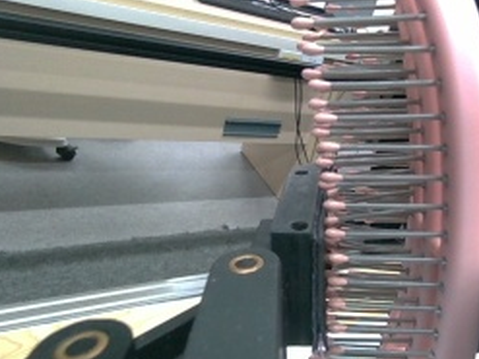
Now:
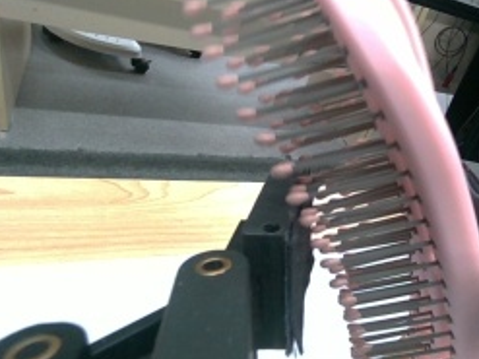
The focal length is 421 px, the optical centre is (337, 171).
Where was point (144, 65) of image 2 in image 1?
[71, 151]
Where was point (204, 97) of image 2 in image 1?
[136, 177]
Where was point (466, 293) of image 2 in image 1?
moved
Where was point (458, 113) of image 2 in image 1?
hidden
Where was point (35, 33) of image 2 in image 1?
out of view
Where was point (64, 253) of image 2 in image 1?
out of view
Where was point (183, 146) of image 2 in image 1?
[115, 232]
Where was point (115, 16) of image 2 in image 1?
[31, 117]
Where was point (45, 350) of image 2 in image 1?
on the gripper
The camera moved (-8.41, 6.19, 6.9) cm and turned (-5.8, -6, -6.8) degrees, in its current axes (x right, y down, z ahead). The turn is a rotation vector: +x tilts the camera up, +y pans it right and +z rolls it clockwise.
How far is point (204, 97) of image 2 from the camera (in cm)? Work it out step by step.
In image 1: (136, 177)
Lens distortion: small
With the camera's turn undone = (136, 177) rotated by (5.8, 6, 6.8) degrees = (190, 115)
Parallax in y = 115 - 97 = 18 px
Pixels from centre = 115 - 171 = -56 px
Depth = (focal length · move down - pixels from centre · move ahead) / parallax = (421 · 6.19 - (-56) · 6.9) / 18 = (2605.99 - (-386.4)) / 18 = 2992.39 / 18 = 166.2 cm
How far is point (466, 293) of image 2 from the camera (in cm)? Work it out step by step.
In image 1: it moved, so can't triangulate
Depth ≈ 7.8 cm
